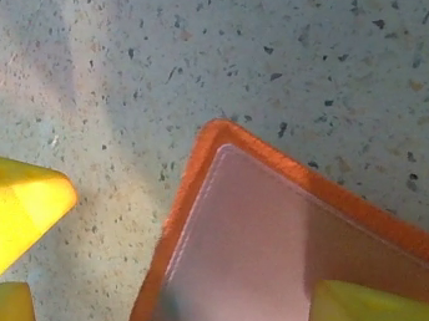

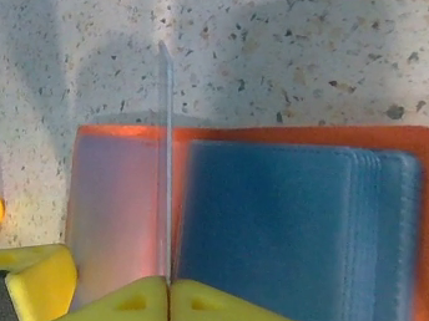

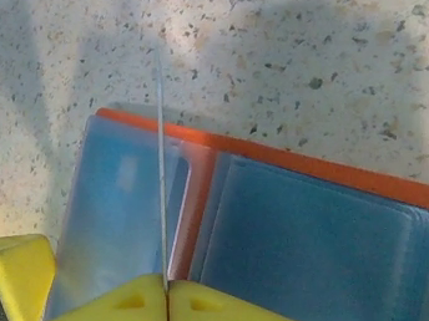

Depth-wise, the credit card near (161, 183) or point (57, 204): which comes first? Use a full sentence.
Between the credit card near (161, 183) and point (57, 204), the one more in the foreground is the credit card near (161, 183).
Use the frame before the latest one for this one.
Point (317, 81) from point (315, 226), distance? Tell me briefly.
The distance of point (317, 81) from point (315, 226) is about 3.7 centimeters.
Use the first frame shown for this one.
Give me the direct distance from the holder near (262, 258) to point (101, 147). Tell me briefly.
The holder near (262, 258) and point (101, 147) are 9.8 centimeters apart.
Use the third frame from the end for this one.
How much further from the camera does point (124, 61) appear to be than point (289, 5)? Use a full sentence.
Along the optical axis, point (124, 61) is offset behind point (289, 5) by 5.2 centimeters.
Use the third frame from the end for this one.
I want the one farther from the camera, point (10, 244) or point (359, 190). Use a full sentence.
Between point (10, 244) and point (359, 190), the one lying at greater depth is point (10, 244).
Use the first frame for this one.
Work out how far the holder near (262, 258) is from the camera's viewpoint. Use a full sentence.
The holder near (262, 258) lies at roughly 11.9 centimeters from the camera.
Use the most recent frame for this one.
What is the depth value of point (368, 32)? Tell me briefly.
In camera coordinates, point (368, 32) has a depth of 12.7 centimeters.
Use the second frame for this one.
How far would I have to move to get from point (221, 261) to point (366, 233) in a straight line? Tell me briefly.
The 3D distance between point (221, 261) and point (366, 233) comes to 4.2 centimeters.
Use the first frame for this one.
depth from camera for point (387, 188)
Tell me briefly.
The z-distance from the camera to point (387, 188) is 11.3 centimeters.
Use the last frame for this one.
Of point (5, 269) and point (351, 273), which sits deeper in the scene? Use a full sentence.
Comparing point (351, 273) and point (5, 269), the more distant object is point (5, 269).
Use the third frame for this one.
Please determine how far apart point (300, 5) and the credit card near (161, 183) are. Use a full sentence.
Going straight from point (300, 5) to the credit card near (161, 183) covers 6.7 centimeters.
